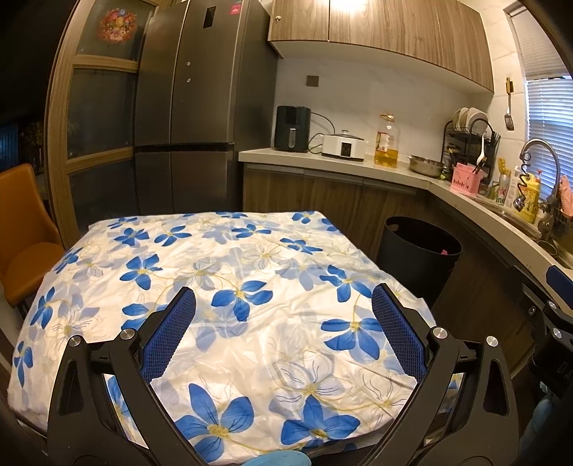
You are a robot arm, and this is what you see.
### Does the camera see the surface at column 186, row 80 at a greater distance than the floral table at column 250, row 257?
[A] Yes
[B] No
A

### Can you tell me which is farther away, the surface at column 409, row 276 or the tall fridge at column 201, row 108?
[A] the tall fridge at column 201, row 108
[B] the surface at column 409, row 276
A

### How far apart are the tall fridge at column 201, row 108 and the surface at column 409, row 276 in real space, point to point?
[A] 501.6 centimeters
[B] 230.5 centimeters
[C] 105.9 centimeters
C

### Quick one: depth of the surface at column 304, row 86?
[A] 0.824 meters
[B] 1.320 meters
B

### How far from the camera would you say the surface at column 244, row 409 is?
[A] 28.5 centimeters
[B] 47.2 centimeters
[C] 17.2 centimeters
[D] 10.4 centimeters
C

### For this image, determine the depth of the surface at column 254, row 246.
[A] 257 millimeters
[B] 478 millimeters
B

